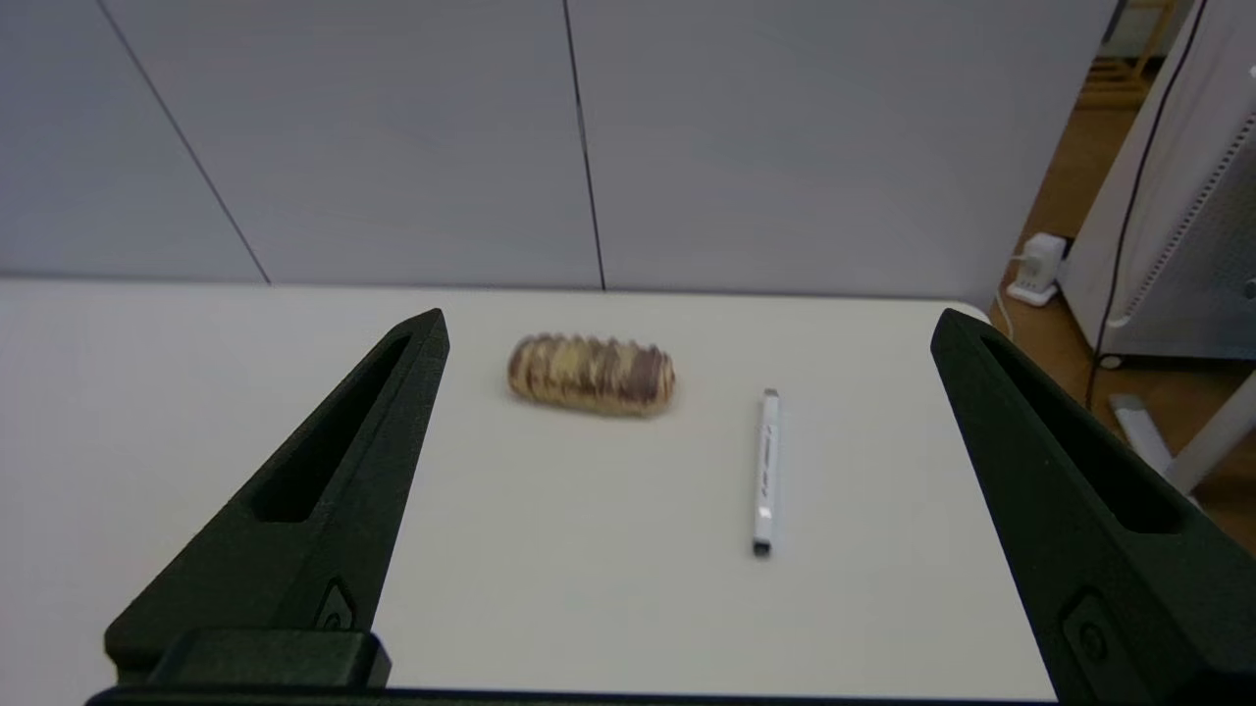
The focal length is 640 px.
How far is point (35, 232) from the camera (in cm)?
76.2
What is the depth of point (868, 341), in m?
0.628
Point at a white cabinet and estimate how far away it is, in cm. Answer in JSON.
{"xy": [1177, 197], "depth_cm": 127.4}
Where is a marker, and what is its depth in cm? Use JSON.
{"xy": [764, 471], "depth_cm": 52.1}
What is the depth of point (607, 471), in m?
0.541
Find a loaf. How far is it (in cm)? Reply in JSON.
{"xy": [591, 373], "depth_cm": 56.1}
